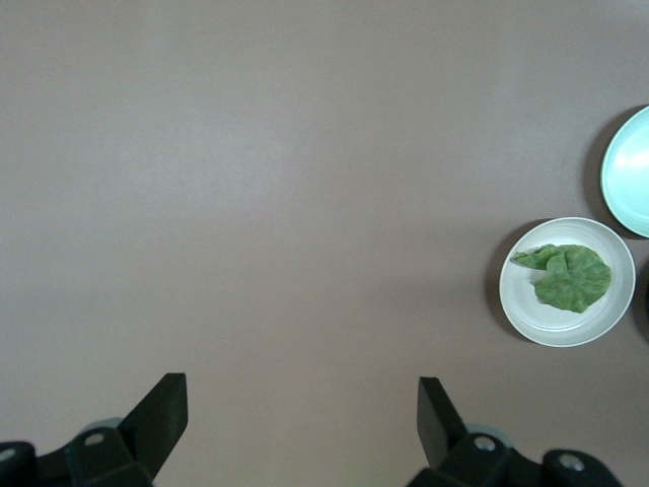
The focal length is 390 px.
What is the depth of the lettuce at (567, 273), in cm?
59.6
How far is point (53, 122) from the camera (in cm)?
59.7
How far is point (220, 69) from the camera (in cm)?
57.7
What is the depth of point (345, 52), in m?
0.568
